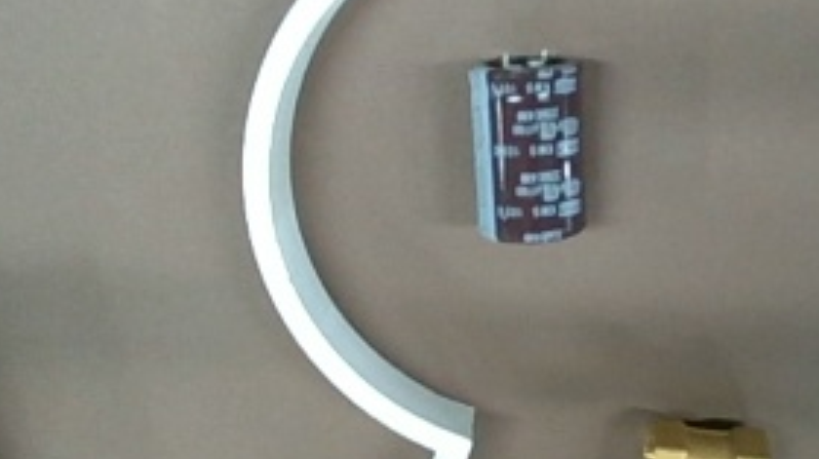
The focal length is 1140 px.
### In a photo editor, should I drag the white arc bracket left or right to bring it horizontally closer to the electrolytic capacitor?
right

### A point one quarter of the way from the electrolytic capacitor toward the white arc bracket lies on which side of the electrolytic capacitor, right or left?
left

